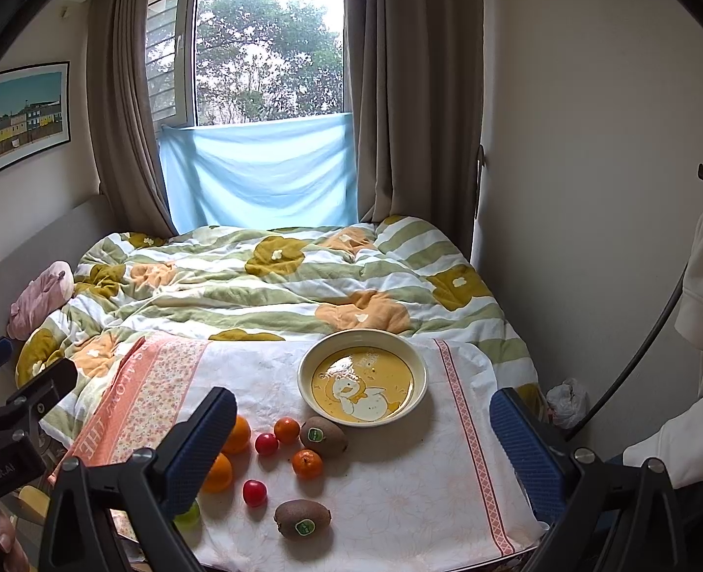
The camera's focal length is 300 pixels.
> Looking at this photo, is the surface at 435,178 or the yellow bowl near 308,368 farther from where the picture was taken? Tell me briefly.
The surface at 435,178, I'd say.
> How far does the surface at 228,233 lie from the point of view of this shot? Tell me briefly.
The depth is 4.4 ft.
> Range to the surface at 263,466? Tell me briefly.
About 1.1 ft.
